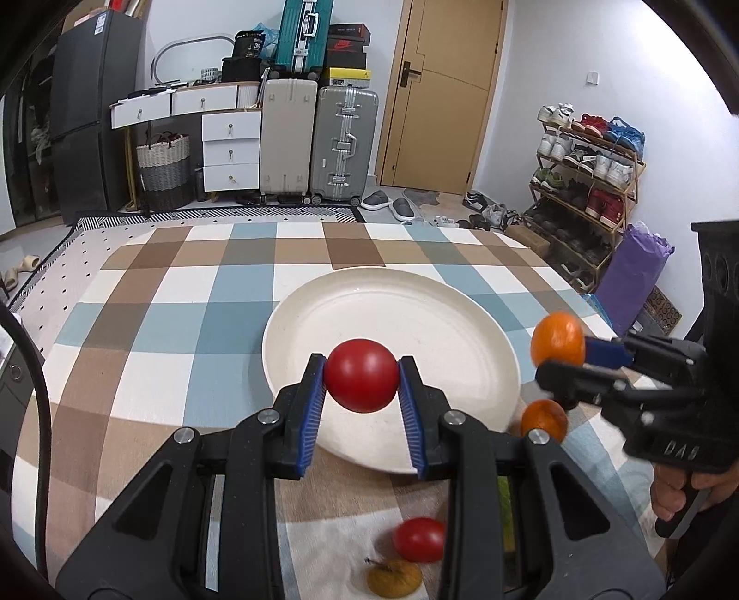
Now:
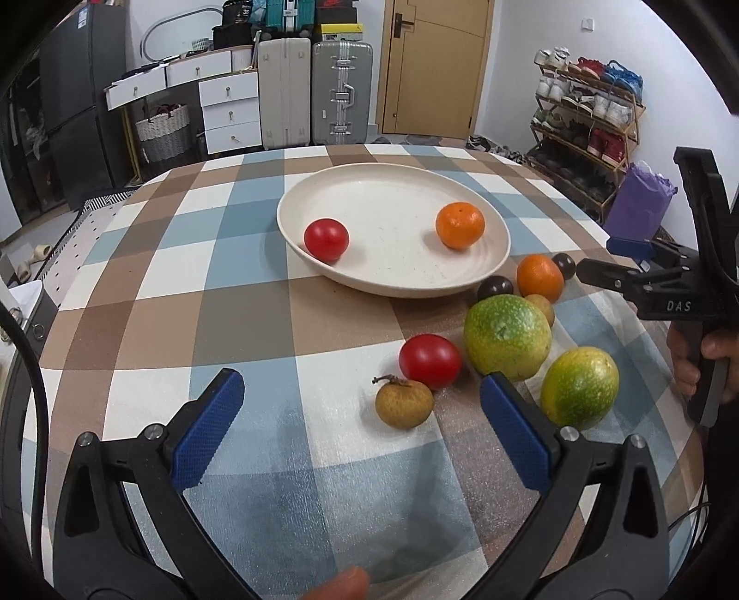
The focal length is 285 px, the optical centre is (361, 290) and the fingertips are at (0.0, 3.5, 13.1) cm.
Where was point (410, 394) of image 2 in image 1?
[401, 581]
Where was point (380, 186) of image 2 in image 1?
[380, 294]
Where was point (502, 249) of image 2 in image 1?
[511, 386]
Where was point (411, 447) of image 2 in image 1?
out of view
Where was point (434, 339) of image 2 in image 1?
[430, 527]
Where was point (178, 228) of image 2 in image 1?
[154, 324]
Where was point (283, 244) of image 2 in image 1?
[266, 387]
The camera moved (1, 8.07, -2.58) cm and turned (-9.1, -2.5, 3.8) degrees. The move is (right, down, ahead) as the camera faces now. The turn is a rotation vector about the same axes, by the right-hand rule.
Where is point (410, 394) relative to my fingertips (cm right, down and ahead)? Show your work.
In image 1: (401, 581)
Lens distortion: too large to triangulate
Depth ≈ 13.3 cm
Right of the camera ≈ 2.4 cm
Down from the camera ≈ 5.2 cm
From the fingertips = (right, down, depth) − fingertips = (2.4, 5.2, 13.3) − (0.0, 3.5, 13.1) = (2.4, 1.7, 0.2) cm
Would the fingertips close on that exact spot? maybe
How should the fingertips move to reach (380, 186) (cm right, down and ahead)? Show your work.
In image 1: (380, 294)
Lens distortion: too large to triangulate
Depth ≈ 33.0 cm
Right of the camera ≈ 2.3 cm
Down from the camera ≈ -12.6 cm
From the fingertips = (right, down, depth) − fingertips = (2.3, -12.6, 33.0) − (0.0, 3.5, 13.1) = (2.3, -16.1, 19.9) cm
Would the fingertips close on that exact spot? no
